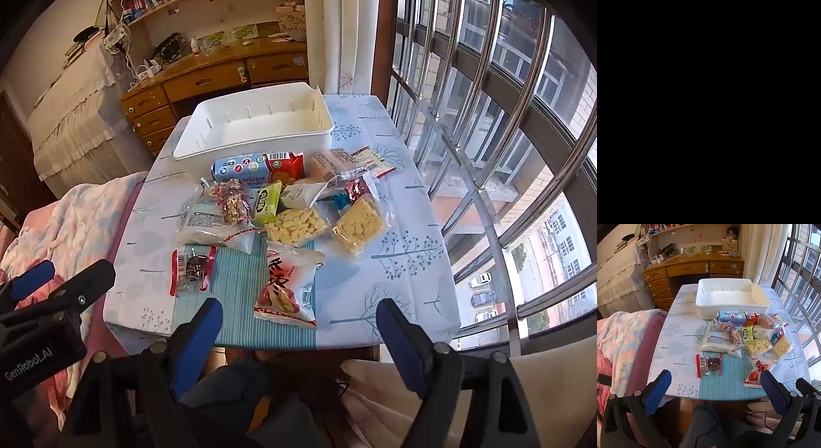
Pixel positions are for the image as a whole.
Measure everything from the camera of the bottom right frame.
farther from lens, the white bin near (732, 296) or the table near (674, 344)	white bin
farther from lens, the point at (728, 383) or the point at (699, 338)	point at (699, 338)
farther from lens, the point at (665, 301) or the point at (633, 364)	point at (665, 301)
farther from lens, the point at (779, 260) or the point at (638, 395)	point at (779, 260)
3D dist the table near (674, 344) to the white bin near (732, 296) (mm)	416
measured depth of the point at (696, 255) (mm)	1014
